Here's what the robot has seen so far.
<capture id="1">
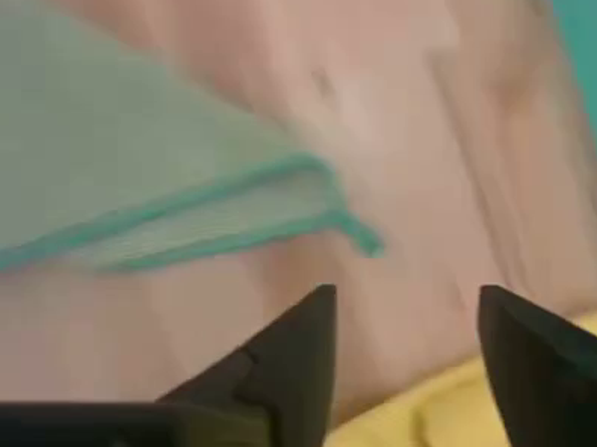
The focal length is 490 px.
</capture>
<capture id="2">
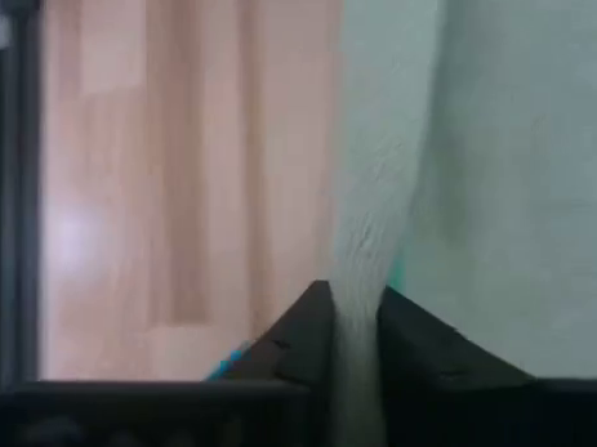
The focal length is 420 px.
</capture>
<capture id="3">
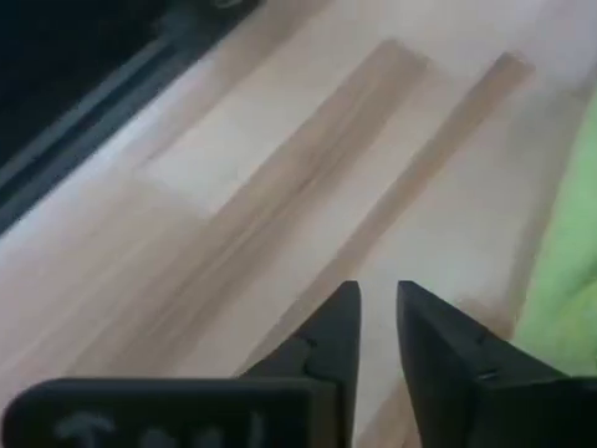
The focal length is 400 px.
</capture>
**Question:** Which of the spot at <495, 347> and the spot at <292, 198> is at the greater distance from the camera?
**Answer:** The spot at <292, 198>.

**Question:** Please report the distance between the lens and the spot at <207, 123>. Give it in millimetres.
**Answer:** ~167 mm.

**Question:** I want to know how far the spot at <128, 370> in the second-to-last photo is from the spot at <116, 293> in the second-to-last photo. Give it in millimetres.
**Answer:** ~31 mm.

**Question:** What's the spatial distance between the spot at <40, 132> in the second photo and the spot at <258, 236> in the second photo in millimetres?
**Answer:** ~117 mm.

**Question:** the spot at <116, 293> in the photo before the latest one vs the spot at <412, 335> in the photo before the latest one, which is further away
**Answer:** The spot at <116, 293> in the photo before the latest one.

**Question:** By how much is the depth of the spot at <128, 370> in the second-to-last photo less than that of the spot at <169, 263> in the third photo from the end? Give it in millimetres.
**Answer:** 52 mm.

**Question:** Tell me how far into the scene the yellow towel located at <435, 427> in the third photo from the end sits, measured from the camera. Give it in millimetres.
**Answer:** ~216 mm.

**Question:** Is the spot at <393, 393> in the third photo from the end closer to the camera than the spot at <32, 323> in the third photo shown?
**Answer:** No.

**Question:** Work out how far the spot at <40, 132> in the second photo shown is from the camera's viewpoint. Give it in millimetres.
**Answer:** ~190 mm.

